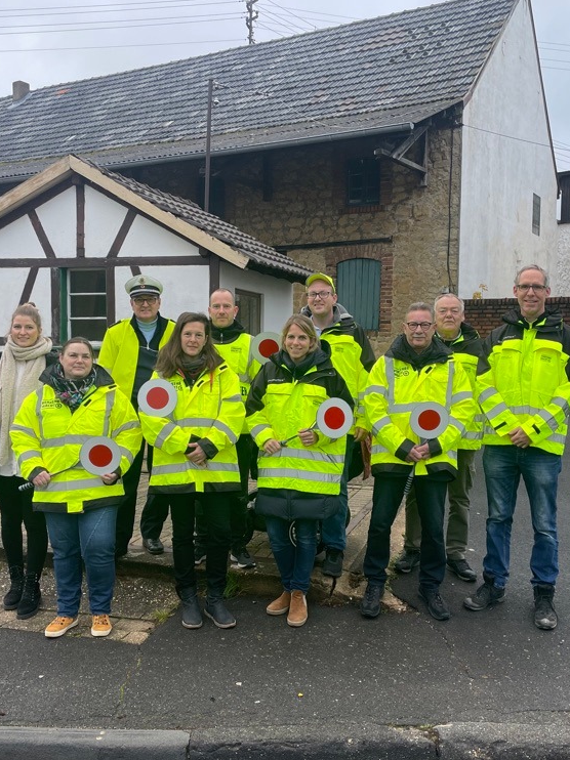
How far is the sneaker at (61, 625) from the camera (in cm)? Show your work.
Opposite edges: (45, 637), (70, 616)
Actual size across the line of sight ≈ 18.1 cm
Size in the image = √((70 - 45)² + (637 - 616)²) = 33 px
Focal length ≈ 710 px
Distance = focal length · actual size / size in the image = 710 · 18.1 / 33 = 389.4 cm
